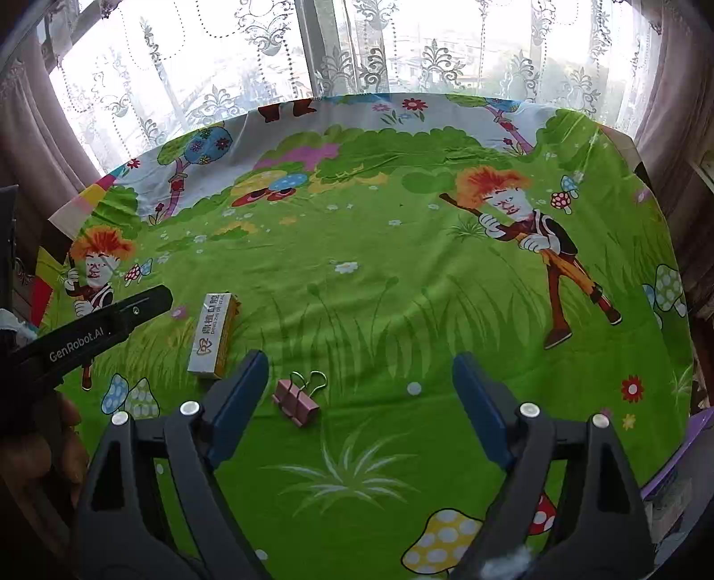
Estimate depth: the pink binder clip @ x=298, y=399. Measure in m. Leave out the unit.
0.170
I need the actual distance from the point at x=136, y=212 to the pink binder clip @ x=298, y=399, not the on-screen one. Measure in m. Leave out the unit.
0.449
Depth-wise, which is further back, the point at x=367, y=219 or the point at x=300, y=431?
point at x=367, y=219
